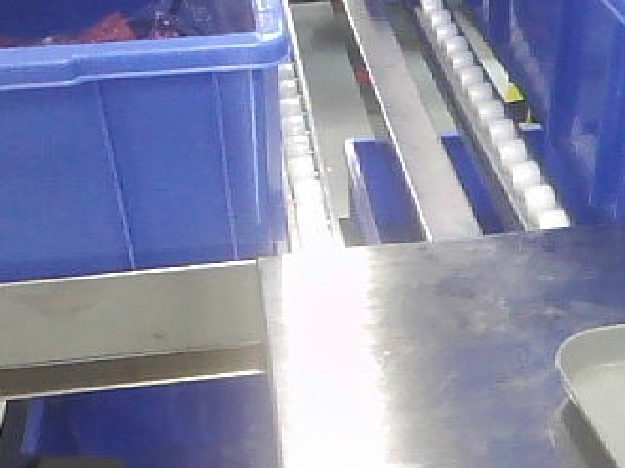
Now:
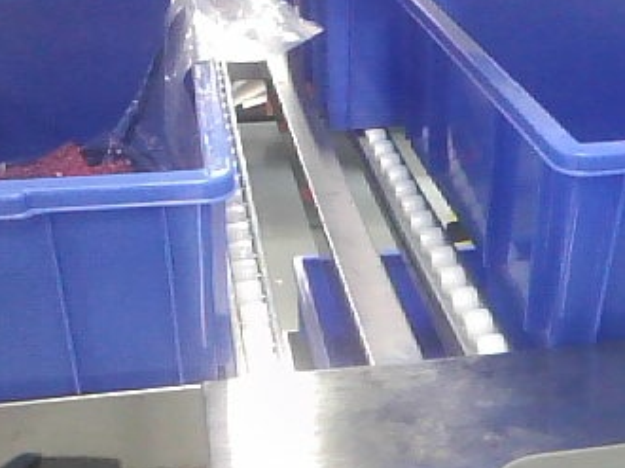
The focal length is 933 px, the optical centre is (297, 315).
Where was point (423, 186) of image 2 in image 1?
[482, 58]
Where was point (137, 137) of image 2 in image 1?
[184, 7]
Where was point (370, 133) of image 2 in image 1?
[426, 3]
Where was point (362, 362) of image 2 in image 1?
[419, 238]
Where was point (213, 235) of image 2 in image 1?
[265, 105]
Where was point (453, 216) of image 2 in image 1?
[515, 93]
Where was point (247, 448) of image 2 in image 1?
[303, 321]
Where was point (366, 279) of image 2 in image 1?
[423, 154]
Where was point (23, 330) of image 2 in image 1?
[76, 204]
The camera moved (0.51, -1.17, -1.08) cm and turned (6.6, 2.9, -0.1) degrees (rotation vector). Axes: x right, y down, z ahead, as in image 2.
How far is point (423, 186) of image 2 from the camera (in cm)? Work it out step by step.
Match in image 1: (482, 58)
Lens distortion: small
With the camera's turn undone = (482, 58) rotated by (-6.6, -2.9, 0.1) degrees = (430, 173)
Disparity in y = 173 - 186 = -13 px
Pixels from centre = 173 - 315 = -142 px
Depth = (focal length × move down - pixels from centre × move ahead) / disparity = (933 × (-1.17) - (-142) × (-1.08)) / (-13) = (-1091.61 - 153.36) / (-13) = -1244.97 / (-13) = 95.8 cm
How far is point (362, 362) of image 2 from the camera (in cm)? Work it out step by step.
Match in image 1: (419, 238)
Lens distortion: small
With the camera's turn undone = (419, 238) rotated by (-6.6, -2.9, 0.1) degrees = (371, 346)
Disparity in y = 346 - 362 = -16 px
Pixels from centre = 346 - 315 = 31 px
Depth = (focal length × move down - pixels from centre × move ahead) / disparity = (933 × (-1.17) - 31 × (-1.08)) / (-16) = (-1091.61 - (-33.48)) / (-16) = -1058.13 / (-16) = 66.1 cm
